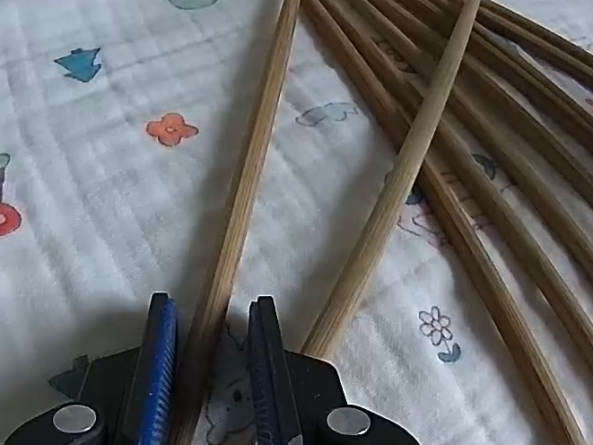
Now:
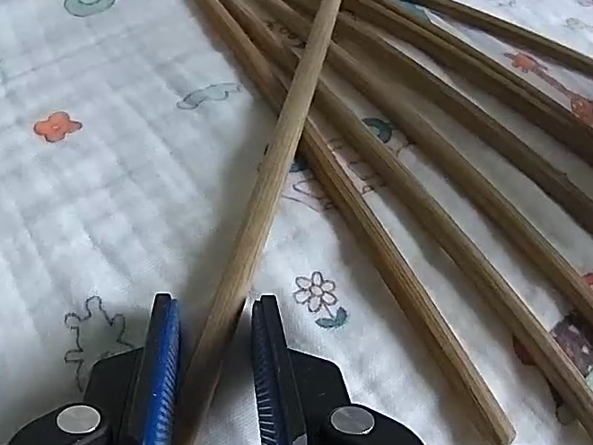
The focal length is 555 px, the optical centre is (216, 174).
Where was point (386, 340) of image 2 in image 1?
[493, 377]
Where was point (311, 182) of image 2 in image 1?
[428, 216]
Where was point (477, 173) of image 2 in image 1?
[571, 220]
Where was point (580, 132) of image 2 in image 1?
out of view
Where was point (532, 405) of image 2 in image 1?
out of view
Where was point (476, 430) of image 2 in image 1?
out of view
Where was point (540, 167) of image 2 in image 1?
out of view
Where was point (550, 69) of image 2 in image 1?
out of view
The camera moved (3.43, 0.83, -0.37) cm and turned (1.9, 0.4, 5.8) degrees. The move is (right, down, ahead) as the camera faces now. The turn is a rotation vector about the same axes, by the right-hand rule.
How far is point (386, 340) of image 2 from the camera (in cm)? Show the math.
In image 1: (493, 377)
Lens distortion: too large to triangulate
Estimated depth ≈ 12.4 cm
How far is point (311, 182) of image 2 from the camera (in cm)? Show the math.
In image 1: (428, 216)
Lens distortion: too large to triangulate
Estimated depth ≈ 15.5 cm
